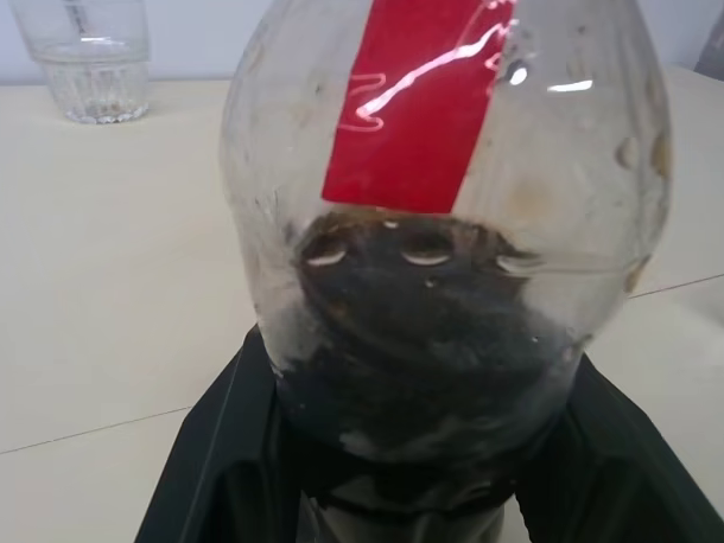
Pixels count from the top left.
what depth is the spot at pixel (722, 286) at
Tell me briefly.
The distance from the camera to the spot at pixel (722, 286) is 0.212m.
what depth is the spot at pixel (521, 453) at
Tell me briefly.
The distance from the camera to the spot at pixel (521, 453) is 0.064m.
what depth is the spot at pixel (125, 91) at
Tell me briefly.
The distance from the camera to the spot at pixel (125, 91) is 0.327m.
what depth is the spot at pixel (293, 529) at
Tell me briefly.
The distance from the camera to the spot at pixel (293, 529) is 0.066m.
